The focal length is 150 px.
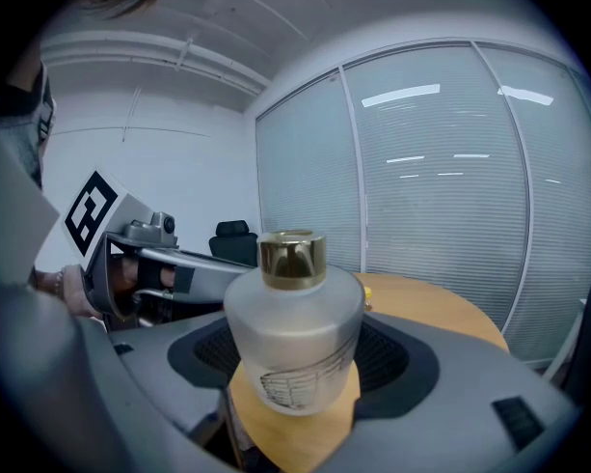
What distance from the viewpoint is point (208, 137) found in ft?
4.286

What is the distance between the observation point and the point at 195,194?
1.285 m

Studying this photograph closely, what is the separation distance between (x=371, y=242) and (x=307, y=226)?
53.4 cm

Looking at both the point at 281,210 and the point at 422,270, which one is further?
the point at 281,210

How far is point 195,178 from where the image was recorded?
49.86 inches

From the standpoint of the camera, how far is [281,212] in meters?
1.391

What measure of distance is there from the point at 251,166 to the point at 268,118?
0.576 m

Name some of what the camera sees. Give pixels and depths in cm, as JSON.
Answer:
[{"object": "container", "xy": [293, 325], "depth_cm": 5.3}]

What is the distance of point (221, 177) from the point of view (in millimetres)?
1460

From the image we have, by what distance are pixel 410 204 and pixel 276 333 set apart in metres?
0.980

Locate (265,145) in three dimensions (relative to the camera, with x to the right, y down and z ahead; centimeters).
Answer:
(-32.1, -97.6, 138.7)

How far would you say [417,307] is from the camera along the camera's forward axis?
18.51 inches

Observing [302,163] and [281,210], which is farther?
[281,210]

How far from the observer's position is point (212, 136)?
4.377ft

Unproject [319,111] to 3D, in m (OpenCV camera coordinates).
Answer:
(0.196, -1.018, 0.957)

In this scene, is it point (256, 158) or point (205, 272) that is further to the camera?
point (256, 158)

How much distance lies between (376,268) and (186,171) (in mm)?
1905

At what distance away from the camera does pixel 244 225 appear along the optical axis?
1.543 m
